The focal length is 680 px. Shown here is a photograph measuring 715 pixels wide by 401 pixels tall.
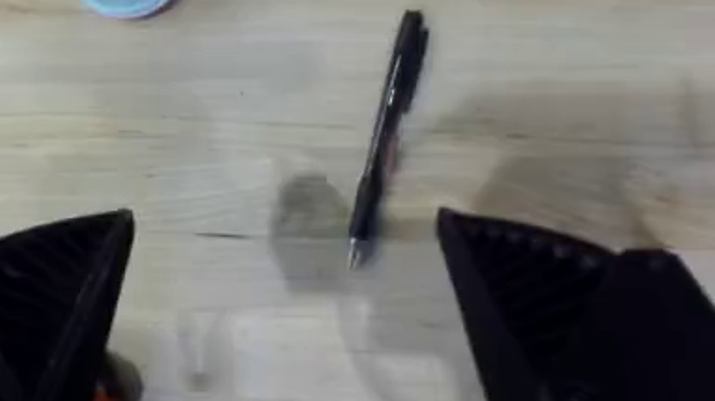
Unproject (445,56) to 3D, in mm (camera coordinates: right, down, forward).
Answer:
(47, -79, 377)

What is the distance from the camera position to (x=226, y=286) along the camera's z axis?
39.2 cm

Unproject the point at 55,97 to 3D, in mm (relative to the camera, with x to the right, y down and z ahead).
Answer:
(-189, -64, 406)

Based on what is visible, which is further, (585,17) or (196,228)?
(196,228)

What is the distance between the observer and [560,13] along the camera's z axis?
14.54 inches

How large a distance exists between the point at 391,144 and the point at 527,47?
0.088 m

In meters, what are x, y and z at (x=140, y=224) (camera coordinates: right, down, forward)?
(-0.130, 0.015, 0.399)

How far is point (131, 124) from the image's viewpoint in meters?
0.399

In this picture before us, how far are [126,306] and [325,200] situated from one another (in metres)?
0.137

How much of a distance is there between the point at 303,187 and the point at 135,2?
0.148 meters

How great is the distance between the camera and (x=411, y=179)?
0.379m

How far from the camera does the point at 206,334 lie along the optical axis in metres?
0.394

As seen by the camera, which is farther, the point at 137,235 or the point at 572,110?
the point at 137,235

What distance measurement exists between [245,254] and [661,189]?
0.724ft

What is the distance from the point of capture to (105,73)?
1.317 ft

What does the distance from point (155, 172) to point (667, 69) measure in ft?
0.926

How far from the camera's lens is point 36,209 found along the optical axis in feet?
1.336

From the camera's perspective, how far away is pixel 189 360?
1.296ft

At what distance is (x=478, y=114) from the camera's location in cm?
37.5

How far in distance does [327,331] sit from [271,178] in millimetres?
91

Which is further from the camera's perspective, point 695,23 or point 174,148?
point 174,148
